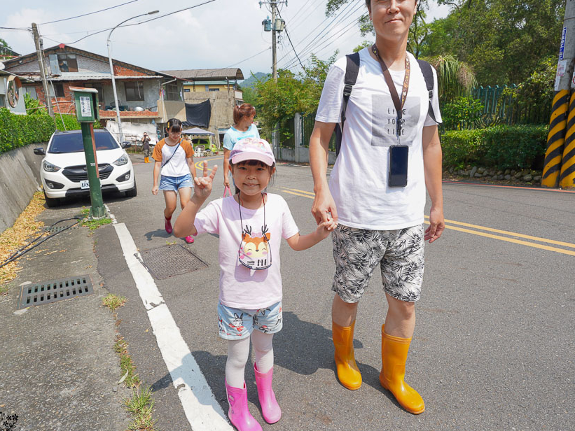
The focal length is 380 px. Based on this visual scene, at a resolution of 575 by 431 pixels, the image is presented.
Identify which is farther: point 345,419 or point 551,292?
point 551,292

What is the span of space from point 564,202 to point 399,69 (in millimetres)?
6330

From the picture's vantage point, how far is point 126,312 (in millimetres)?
3332

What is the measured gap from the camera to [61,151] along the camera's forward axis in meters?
8.49

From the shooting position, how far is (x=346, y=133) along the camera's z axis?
2028 mm

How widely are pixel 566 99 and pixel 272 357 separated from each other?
8.91 meters

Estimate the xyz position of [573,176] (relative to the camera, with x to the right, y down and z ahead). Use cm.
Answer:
(603, -82, 793)

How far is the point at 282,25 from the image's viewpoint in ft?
82.8

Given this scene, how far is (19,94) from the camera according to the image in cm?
2096

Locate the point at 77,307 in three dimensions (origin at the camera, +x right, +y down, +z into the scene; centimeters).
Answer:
(-189, 83, 347)

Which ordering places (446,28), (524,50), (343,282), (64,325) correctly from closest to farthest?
(343,282)
(64,325)
(524,50)
(446,28)

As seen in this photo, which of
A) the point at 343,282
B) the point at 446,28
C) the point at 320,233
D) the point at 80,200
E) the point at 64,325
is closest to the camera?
the point at 320,233

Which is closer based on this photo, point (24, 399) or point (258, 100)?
point (24, 399)

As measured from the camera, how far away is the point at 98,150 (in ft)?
29.3

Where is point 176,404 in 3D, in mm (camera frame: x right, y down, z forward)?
(-632, 1081, 2212)

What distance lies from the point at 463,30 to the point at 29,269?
82.8 feet

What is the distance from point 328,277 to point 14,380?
2686 mm

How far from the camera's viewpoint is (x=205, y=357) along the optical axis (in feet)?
8.76

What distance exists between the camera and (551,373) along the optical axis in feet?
7.82

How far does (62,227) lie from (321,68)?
58.2 ft

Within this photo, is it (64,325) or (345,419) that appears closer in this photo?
(345,419)

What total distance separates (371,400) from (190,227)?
144cm

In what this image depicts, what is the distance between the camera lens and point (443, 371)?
8.05 ft
